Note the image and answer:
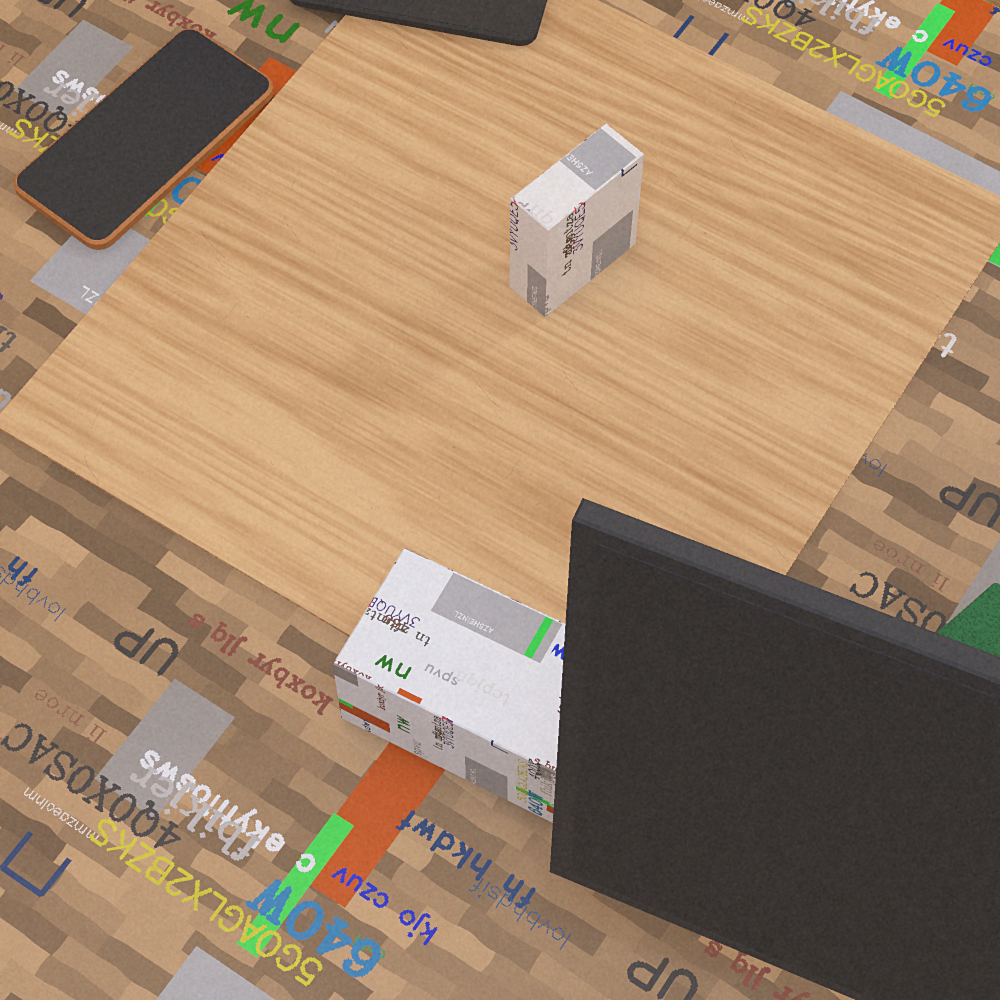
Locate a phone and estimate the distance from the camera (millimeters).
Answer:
(143,138), 1247 millimeters

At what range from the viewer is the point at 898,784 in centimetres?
69.5

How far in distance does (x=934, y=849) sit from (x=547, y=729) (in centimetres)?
31.1

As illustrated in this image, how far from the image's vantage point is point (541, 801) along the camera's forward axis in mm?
1042

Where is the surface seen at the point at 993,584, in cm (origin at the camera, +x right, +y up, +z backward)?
(24.2, -4.1, -108.3)

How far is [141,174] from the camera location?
1235mm

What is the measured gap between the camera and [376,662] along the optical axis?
1028 mm

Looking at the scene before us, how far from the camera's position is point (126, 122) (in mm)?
1252

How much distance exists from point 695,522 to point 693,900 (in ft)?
1.017

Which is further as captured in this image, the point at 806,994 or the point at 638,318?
the point at 638,318

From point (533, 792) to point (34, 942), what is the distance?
0.801 ft

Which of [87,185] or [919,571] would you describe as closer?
[919,571]

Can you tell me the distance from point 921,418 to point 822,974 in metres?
0.387

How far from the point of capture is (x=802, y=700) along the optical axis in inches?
26.48

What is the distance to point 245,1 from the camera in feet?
4.282

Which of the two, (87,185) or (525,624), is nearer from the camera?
(525,624)

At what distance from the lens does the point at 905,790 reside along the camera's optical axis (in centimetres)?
69.6

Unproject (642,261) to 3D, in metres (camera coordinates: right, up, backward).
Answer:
(0.078, 0.131, -1.215)
